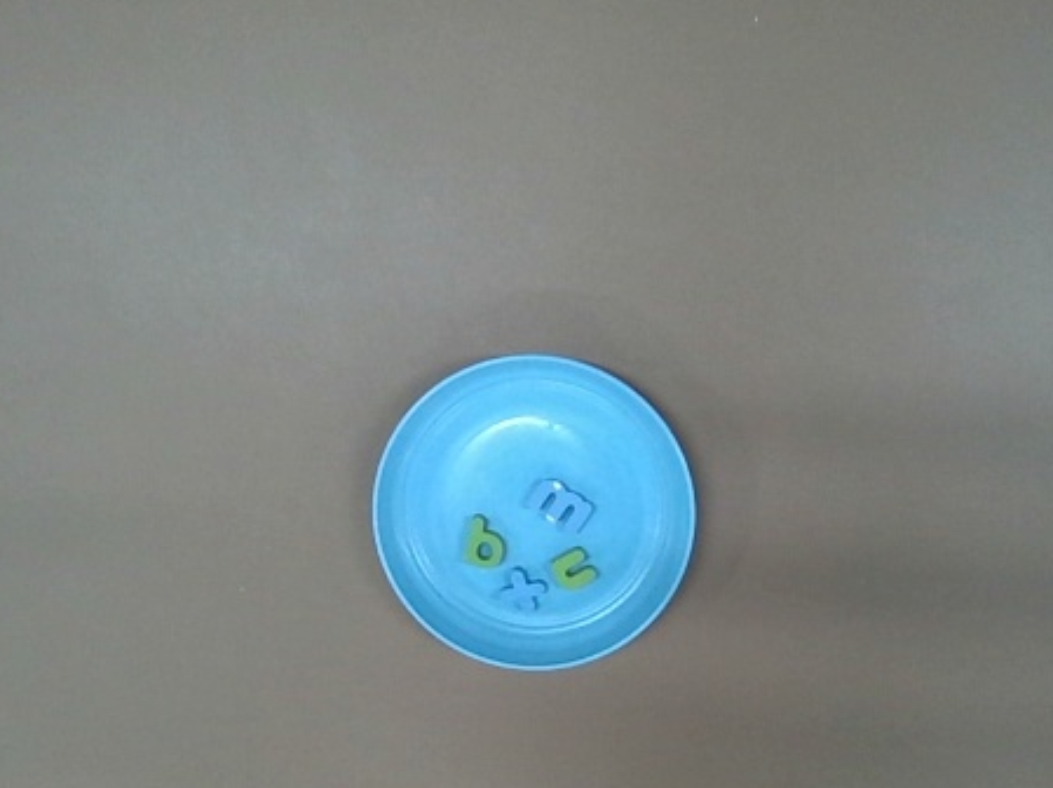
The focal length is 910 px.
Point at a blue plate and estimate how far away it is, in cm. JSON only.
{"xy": [535, 491], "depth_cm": 58.0}
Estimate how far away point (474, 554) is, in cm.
58.7
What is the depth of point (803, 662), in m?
0.607
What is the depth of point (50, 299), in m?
0.568
